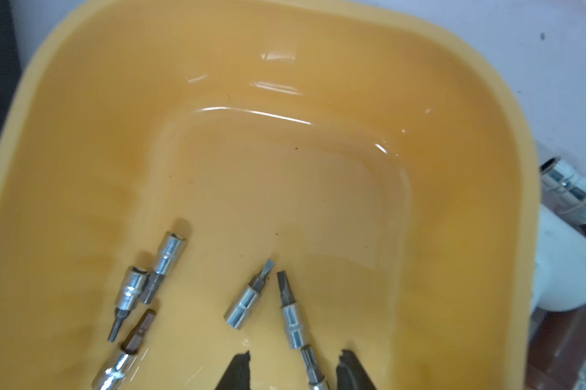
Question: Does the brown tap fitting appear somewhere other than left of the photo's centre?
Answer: yes

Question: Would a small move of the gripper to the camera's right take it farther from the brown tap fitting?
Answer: no

